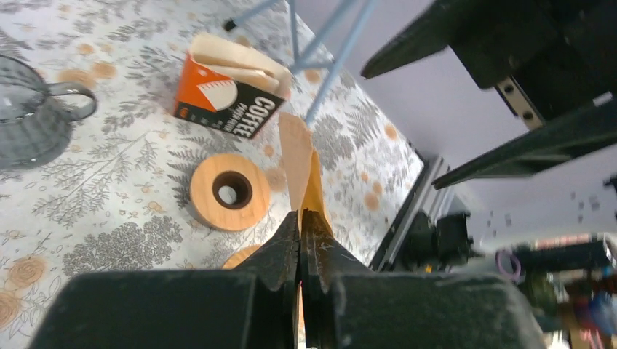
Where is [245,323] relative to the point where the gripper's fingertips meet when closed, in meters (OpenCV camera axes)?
(-0.005, -0.003, -0.116)

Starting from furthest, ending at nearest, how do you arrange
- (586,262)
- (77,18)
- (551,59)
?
(586,262) > (77,18) > (551,59)

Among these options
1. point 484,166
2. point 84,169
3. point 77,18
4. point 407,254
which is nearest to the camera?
point 484,166

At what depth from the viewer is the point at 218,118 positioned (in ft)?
1.586

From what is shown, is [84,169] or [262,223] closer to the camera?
[84,169]

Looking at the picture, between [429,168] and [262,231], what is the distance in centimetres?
52.3

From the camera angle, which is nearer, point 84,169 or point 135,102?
point 84,169

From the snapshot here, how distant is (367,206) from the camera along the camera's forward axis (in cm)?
63.7

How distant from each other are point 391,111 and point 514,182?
1.180ft

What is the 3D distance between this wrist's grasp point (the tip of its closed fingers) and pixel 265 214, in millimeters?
364

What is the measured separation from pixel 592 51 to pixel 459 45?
67 millimetres

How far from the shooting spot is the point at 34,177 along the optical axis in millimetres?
362

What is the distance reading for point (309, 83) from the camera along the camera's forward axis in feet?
2.220

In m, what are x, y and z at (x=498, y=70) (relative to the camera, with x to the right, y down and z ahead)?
(0.112, -0.064, 0.185)

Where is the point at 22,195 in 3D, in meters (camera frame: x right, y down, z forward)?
(-0.325, 0.020, 0.351)

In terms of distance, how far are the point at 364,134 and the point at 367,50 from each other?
0.765 ft

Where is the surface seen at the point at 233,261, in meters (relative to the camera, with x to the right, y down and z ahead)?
(-0.087, 0.095, 0.355)

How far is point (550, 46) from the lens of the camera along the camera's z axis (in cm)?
16.2

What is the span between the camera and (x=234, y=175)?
47.3 cm

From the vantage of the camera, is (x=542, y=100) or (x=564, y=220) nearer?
(x=542, y=100)

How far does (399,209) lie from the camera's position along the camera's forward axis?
0.687m

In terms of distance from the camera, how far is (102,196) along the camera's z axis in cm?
39.2

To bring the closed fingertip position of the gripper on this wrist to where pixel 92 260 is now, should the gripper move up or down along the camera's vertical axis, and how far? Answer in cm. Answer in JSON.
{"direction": "down", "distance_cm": 7.8}

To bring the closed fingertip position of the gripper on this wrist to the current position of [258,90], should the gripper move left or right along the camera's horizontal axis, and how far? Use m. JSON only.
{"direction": "left", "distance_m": 0.068}

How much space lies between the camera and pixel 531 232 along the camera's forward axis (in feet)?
1.489

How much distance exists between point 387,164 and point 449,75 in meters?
0.252

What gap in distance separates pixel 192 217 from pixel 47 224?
16.0 centimetres
